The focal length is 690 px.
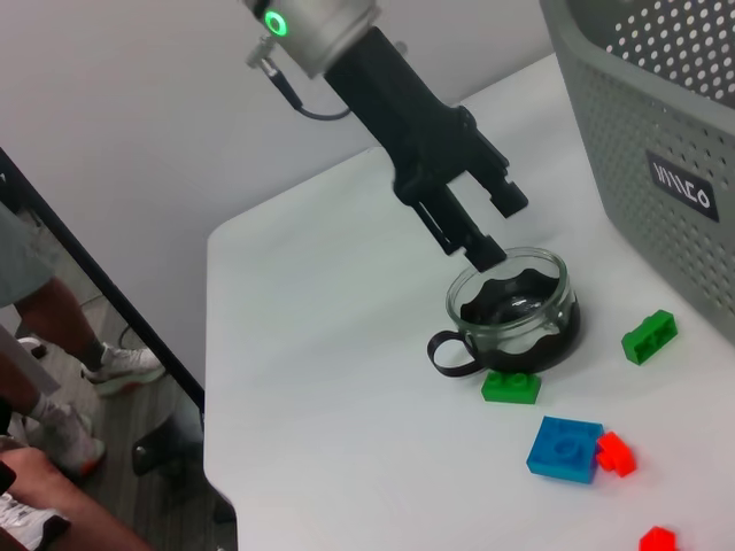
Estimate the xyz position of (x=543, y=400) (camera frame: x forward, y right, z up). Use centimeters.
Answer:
(40.5, 9.8, -7.0)

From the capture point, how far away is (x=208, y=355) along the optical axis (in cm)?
59.8

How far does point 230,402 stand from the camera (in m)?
0.53

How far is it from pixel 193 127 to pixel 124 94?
7.4 centimetres

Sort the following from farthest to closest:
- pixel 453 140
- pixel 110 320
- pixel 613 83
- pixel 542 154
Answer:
pixel 110 320 → pixel 542 154 → pixel 453 140 → pixel 613 83

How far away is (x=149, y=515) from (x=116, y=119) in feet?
3.68

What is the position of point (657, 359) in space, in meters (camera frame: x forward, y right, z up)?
(0.394, 0.159, -0.046)

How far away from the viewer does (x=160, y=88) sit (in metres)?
0.72

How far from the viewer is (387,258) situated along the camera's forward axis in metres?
0.59

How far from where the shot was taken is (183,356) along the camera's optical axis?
2.938 ft

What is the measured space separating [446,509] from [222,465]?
178 millimetres

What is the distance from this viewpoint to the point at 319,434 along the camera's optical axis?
46.4cm

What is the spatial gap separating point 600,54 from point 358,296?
282 millimetres

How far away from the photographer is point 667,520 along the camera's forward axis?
0.32 metres

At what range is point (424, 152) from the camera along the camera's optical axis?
1.328 feet

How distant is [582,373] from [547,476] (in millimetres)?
72

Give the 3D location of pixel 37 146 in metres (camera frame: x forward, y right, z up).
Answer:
(0.722, -0.346, 0.136)

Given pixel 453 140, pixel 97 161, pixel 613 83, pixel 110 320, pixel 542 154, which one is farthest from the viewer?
pixel 110 320

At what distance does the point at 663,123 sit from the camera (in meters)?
0.32

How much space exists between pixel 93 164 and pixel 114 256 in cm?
11.4

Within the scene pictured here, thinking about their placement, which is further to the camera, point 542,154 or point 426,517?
point 542,154

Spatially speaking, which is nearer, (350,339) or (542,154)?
(350,339)

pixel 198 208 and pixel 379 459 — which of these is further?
pixel 198 208
